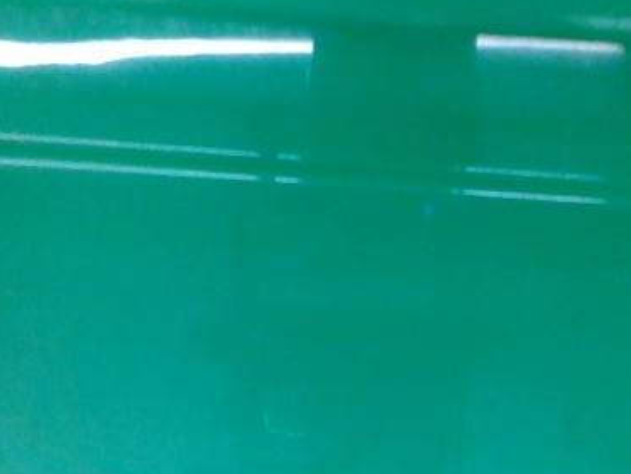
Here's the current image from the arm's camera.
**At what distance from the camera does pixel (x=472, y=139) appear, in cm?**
It's about 29.0 centimetres away.

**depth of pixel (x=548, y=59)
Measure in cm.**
Close to 28.9 centimetres.

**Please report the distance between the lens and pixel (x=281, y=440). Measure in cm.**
29.6 centimetres, roughly.

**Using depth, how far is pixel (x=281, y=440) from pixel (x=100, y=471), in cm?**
The distance is about 5.2 centimetres.

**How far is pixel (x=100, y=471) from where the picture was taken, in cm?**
It's about 29.7 centimetres away.

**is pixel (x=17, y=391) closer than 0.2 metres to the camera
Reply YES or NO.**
NO

